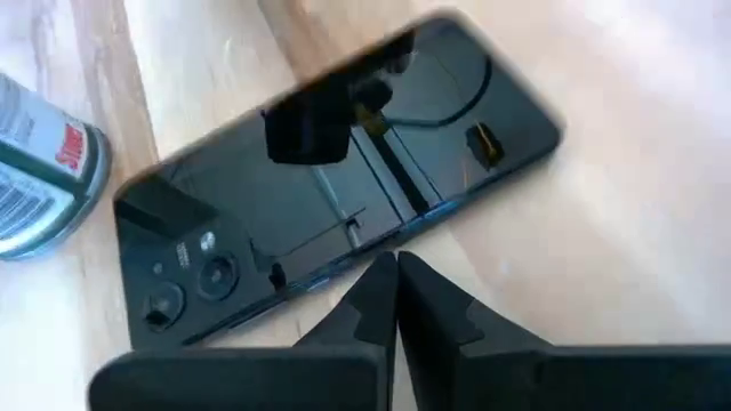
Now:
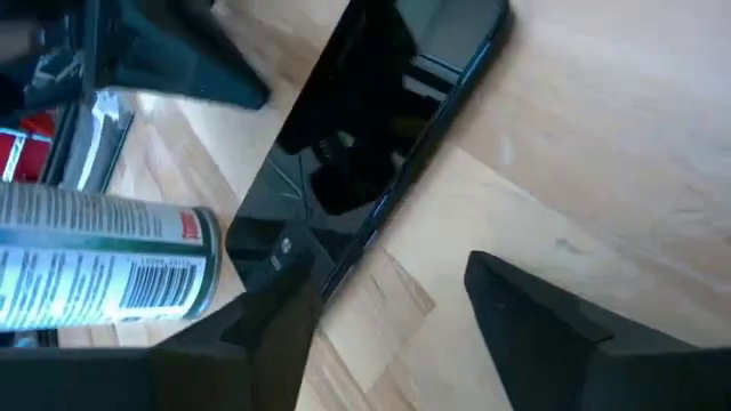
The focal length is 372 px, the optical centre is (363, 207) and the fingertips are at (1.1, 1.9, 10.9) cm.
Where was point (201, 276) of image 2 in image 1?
[54, 216]
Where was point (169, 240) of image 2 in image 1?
[34, 154]
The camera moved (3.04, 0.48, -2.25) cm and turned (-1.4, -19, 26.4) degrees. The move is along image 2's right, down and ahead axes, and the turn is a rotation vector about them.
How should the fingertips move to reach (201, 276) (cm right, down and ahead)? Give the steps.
Match in image 1: (54, 216)
Lens distortion: small
Without the rotation = (54, 216) rotated by (1.4, 19, -26.4) degrees = (246, 294)
Disparity in x = 246 - 201 = 45 px
Pixels from centre = 246 - 363 = -117 px
Depth = (focal length * move right - pixels from centre * move ahead) / disparity = (372 * 3.04 - (-117) * (-2.25)) / 45 = (1130.88 - 263.25) / 45 = 867.63 / 45 = 19.3 cm
Right of the camera = (x - centre x) * depth / focal length = (201 - 363) * 19.3 / 372 = -8.4 cm
Down from the camera = (y - centre y) * depth / focal length = (276 - 207) * 19.3 / 372 = 3.6 cm
From the fingertips = (right, down, depth) - fingertips = (-8.4, 3.6, 19.3) - (1.1, 1.9, 10.9) = (-9.5, 1.7, 8.4) cm
Is that point where the fingertips would close? no
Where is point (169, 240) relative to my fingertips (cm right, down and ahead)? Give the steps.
Match in image 1: (34, 154)
Lens distortion: small
Without the rotation = (34, 154) rotated by (1.4, 19, -26.4) degrees = (213, 254)
Disparity in x = 213 - 169 = 44 px
Pixels from centre = 213 - 363 = -150 px
Depth = (focal length * move right - pixels from centre * move ahead) / disparity = (372 * 3.04 - (-150) * (-2.25)) / 44 = (1130.88 - 337.5) / 44 = 793.38 / 44 = 18.0 cm
Right of the camera = (x - centre x) * depth / focal length = (169 - 363) * 18.0 / 372 = -9.4 cm
Down from the camera = (y - centre y) * depth / focal length = (240 - 207) * 18.0 / 372 = 1.6 cm
From the fingertips = (right, down, depth) - fingertips = (-9.4, 1.6, 18.0) - (1.1, 1.9, 10.9) = (-10.5, -0.3, 7.1) cm
Is that point where the fingertips would close? no
